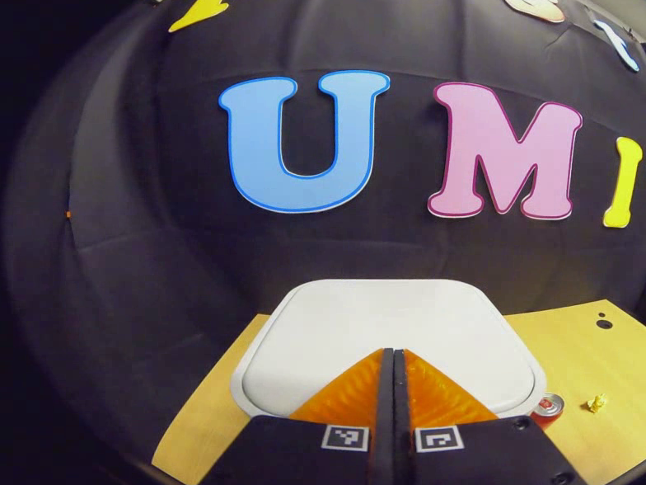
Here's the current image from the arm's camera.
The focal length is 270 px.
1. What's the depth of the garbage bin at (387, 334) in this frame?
Roughly 19.9 cm
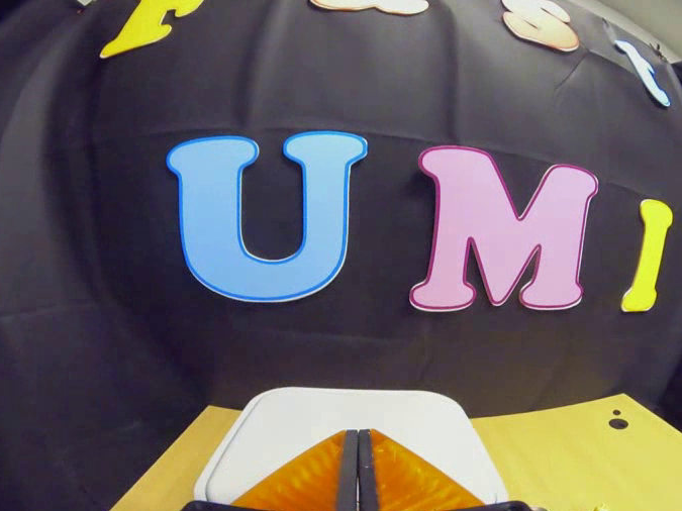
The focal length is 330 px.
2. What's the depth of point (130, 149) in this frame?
Roughly 48.7 cm
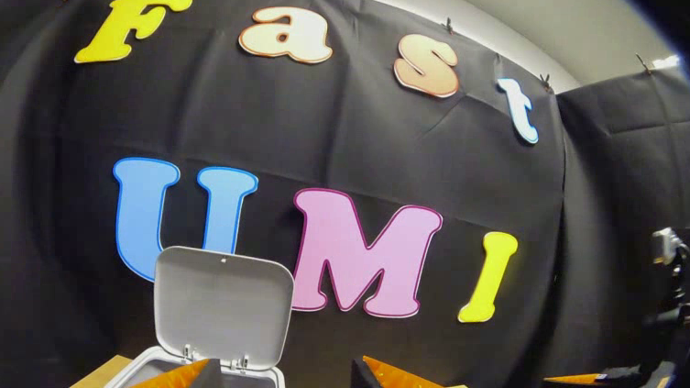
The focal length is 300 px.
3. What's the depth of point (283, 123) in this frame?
Roughly 62.8 cm
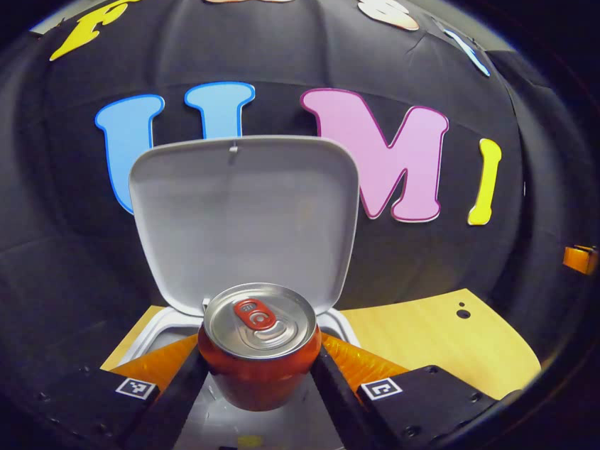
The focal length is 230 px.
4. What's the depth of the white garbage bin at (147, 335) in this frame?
Roughly 16.5 cm
